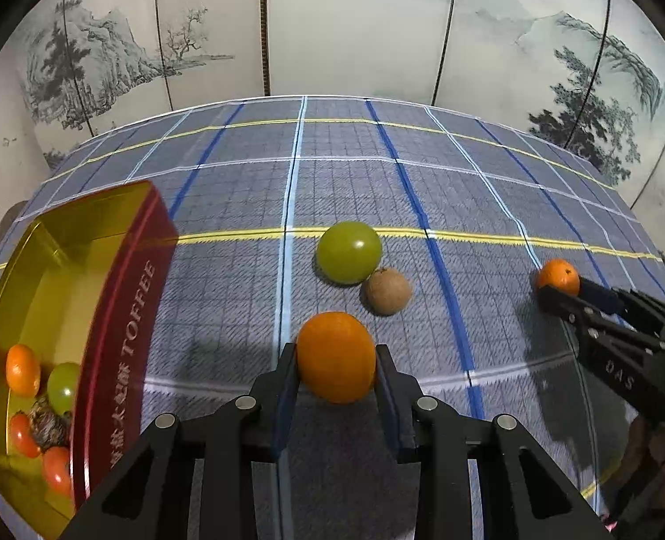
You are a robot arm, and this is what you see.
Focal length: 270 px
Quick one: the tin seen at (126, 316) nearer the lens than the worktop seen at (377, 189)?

yes

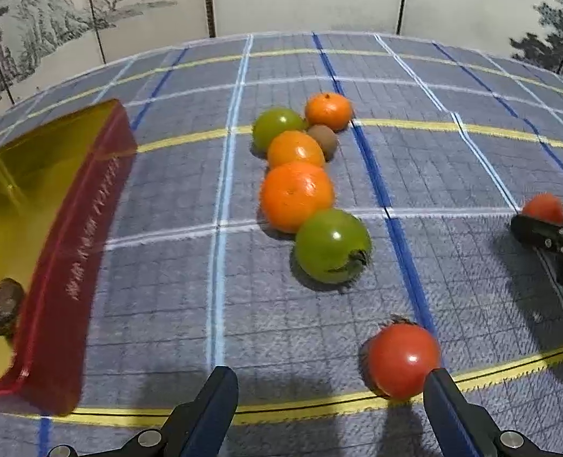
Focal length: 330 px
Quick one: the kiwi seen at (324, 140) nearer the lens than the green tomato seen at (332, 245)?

no

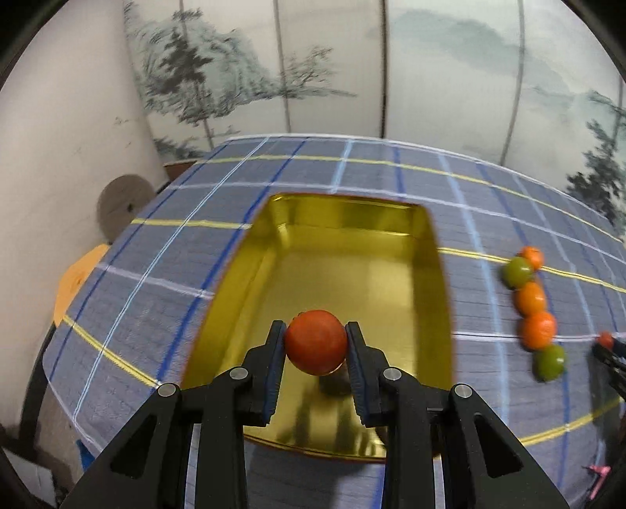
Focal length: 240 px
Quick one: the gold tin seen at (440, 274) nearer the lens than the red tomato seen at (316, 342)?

no

